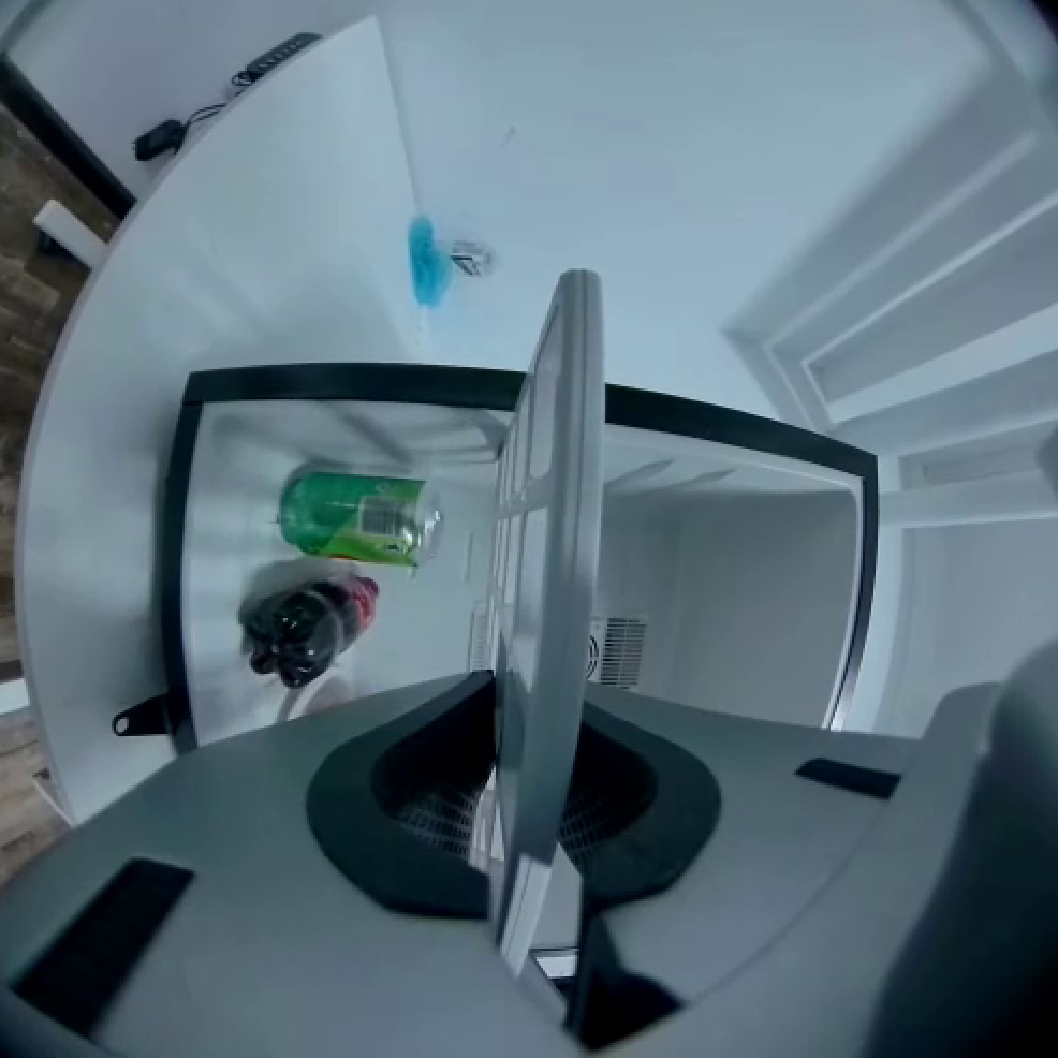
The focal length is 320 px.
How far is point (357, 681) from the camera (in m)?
0.33
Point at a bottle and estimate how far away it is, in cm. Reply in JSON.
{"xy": [301, 621], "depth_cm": 17.7}
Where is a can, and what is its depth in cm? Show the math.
Position in the image: (355, 513)
Opposite edges: (351, 559), (363, 472)
Apparent span = √((363 − 351)² + (559 − 472)²) = 88 px
Real span ≈ 6.1 cm
Depth = focal length × real span / apparent span = 320 × 6.1 / 88 = 22.2 cm
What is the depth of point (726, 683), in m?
0.25
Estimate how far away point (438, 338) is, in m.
0.68
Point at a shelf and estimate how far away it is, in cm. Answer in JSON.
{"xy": [556, 561], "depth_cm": 6.1}
